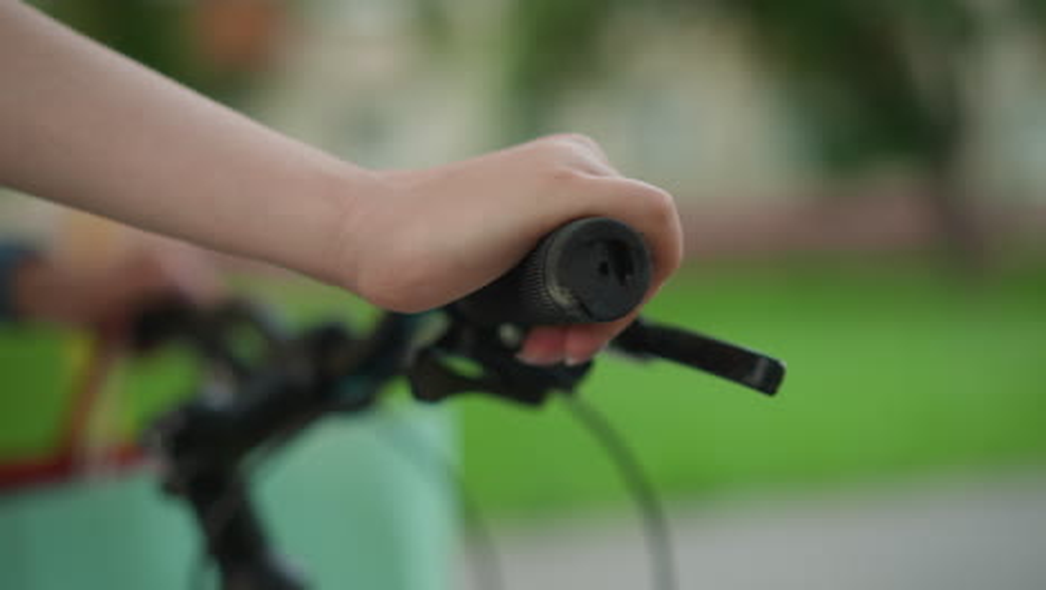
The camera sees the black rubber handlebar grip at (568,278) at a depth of forty-two centimetres.
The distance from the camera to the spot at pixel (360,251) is forty-five centimetres.
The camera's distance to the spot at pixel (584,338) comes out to forty-seven centimetres.
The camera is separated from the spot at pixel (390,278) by forty-four centimetres.
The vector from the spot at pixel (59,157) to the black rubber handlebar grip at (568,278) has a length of sixteen centimetres.
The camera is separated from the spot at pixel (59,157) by forty-four centimetres.
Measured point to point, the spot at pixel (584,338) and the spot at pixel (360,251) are eight centimetres apart.
